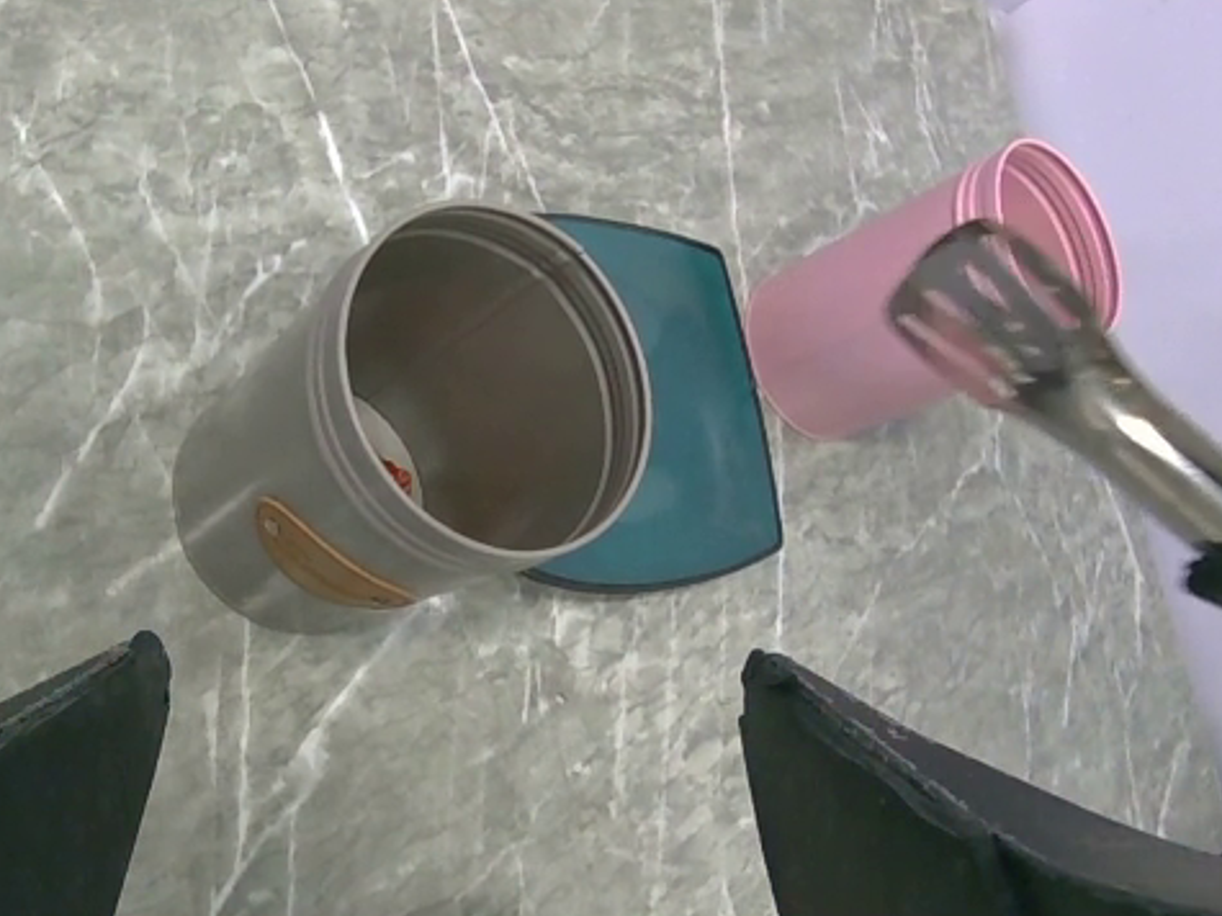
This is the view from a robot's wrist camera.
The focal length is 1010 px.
The grey lunch box is approximately 9.0 centimetres in width.
